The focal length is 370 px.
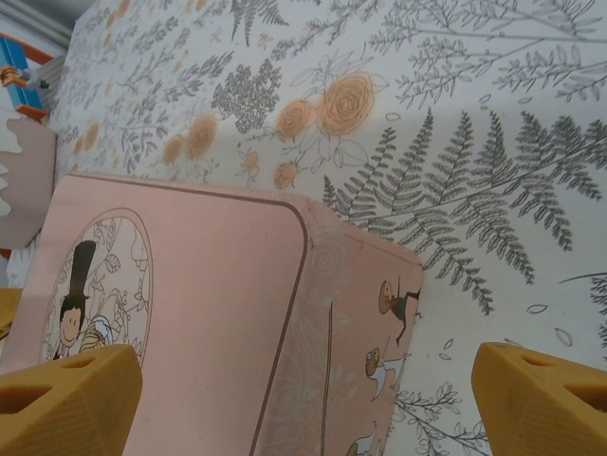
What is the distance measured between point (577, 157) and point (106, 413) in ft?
0.577

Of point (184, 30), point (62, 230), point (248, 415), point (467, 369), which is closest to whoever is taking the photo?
point (248, 415)

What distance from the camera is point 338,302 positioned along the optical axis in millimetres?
118

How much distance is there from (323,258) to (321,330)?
0.022 metres

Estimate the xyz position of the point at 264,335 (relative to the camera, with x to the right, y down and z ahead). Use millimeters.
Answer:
(-12, 32, 110)

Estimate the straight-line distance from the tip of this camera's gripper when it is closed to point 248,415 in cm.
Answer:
2.9

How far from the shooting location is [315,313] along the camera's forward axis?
0.110 meters

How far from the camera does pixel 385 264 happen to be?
0.140 meters

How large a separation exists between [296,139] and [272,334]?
16.4cm

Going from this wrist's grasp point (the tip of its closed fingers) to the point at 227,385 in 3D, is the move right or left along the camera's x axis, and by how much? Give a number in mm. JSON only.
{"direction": "left", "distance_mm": 24}

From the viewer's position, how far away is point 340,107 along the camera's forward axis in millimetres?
227

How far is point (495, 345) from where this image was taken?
0.087 m

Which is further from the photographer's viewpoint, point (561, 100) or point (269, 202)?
point (561, 100)

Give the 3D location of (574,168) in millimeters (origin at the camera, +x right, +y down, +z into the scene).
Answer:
(105, -23, 144)

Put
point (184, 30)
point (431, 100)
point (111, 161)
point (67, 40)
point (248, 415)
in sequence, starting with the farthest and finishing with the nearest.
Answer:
point (67, 40) > point (111, 161) > point (184, 30) > point (431, 100) > point (248, 415)

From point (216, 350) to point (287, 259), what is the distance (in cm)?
4.0

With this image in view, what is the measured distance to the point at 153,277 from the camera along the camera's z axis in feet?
0.505

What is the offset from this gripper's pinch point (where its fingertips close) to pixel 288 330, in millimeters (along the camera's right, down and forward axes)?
(-5, -5, 11)

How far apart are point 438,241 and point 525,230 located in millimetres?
35

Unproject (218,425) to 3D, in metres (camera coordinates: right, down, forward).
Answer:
(-0.026, 0.060, 0.113)

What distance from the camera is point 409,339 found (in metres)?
0.166

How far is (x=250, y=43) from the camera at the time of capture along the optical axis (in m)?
0.306

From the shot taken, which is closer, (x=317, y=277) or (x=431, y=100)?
(x=317, y=277)

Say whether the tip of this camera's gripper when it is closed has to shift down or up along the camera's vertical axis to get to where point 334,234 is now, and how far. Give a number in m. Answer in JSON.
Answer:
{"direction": "up", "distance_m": 0.032}

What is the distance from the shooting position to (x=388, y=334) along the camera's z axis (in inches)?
5.87

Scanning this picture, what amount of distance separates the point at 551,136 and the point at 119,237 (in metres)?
0.198

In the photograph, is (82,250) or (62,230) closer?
(82,250)
